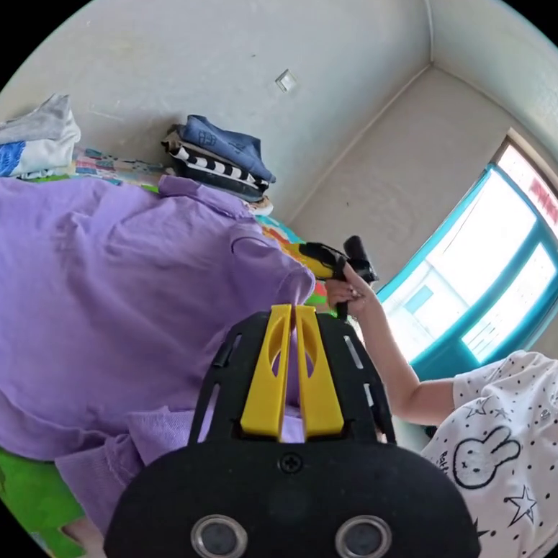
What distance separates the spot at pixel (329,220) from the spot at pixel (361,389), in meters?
My estimate is 2.144 meters.
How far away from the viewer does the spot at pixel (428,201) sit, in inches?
Its depth is about 59.9 inches.
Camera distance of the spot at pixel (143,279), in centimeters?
Estimated at 29.9 centimeters.
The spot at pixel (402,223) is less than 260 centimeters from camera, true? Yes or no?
Yes.
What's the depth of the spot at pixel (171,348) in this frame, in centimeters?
It's 23.9 centimeters away.
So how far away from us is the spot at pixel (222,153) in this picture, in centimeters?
Its depth is about 73.0 centimeters.
